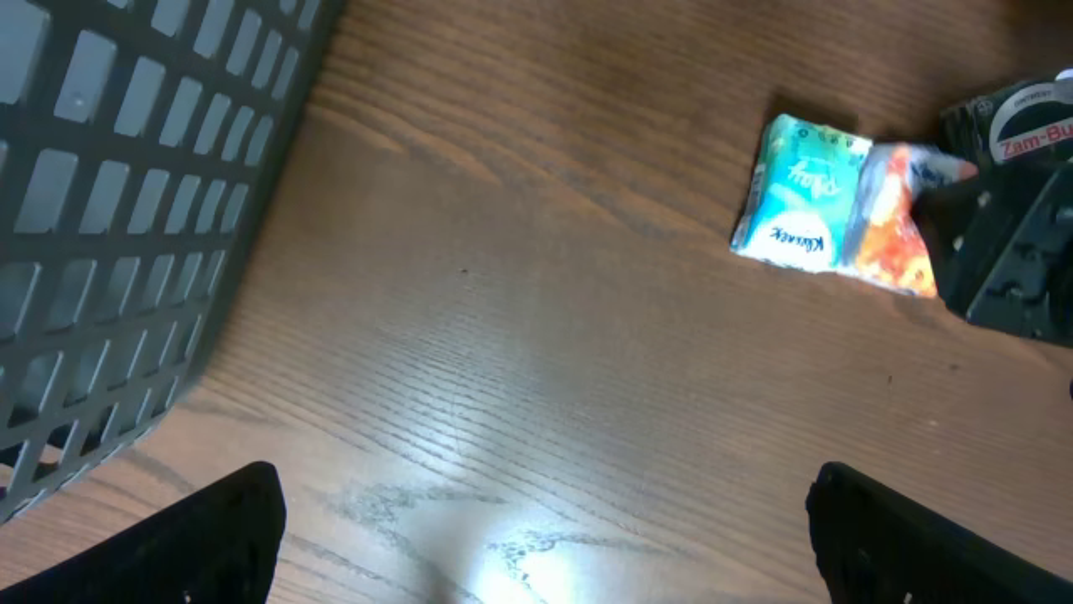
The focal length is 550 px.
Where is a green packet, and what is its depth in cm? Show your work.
Location: (802, 193)
Edges: (781, 266), (819, 127)
Size in pixels = sqrt((819 - 781)^2 + (266 - 127)^2) = 144 px
True size: about 7.5 cm
Distance from the camera = focal length * true size / size in pixels = 550 * 7.5 / 144 = 28.6 cm
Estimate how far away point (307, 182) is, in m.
0.325
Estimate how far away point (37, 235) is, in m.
0.159
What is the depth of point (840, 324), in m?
0.321
